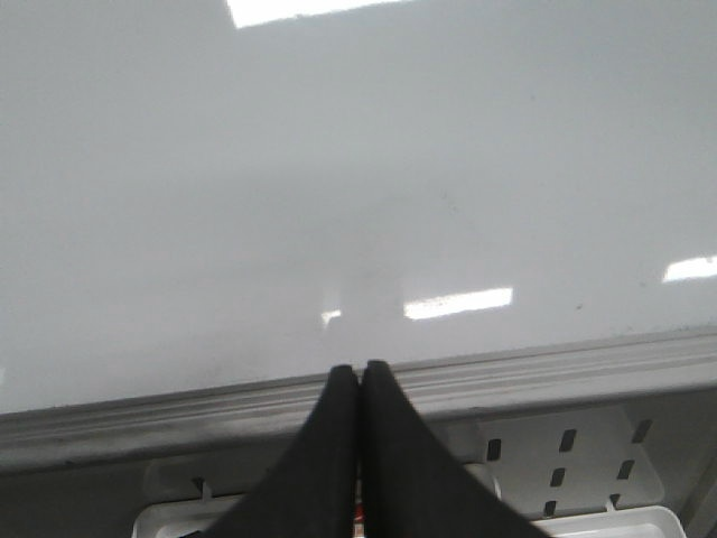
From the fingertips, how far forward (along the gripper axis) is the rail @ x=538, y=382?
Answer:
5.5 cm ahead.
For the next grasp on the rail @ x=538, y=382, shift left or shift right?
Answer:
Easy: right.
